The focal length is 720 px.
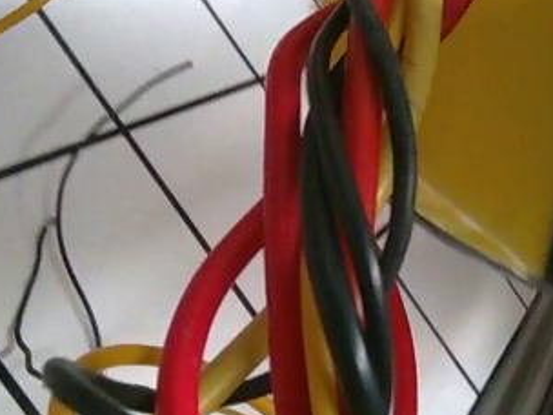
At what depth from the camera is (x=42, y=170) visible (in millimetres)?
260

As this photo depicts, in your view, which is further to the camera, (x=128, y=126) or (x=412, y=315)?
(x=412, y=315)

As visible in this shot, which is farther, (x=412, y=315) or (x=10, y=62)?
(x=412, y=315)

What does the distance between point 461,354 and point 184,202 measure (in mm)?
174

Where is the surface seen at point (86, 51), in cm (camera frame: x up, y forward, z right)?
(6.3, 30.2, -7.7)

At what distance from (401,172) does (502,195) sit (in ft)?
0.136

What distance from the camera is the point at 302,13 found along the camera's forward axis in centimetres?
43.2

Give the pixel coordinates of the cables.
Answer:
(351, 270)

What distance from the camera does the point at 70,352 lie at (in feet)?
0.762

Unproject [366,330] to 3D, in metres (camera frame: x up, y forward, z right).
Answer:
(-0.011, 0.062, 0.008)

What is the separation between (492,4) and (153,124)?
23.0 centimetres

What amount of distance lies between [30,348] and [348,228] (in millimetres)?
187

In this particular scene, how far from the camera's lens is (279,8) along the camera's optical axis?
418 millimetres

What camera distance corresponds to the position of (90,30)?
1.017ft

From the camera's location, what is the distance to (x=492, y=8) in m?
0.090

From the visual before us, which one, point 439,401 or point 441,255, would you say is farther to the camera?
point 441,255

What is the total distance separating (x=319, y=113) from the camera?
0.218 feet

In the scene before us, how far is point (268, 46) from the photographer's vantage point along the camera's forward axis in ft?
1.285
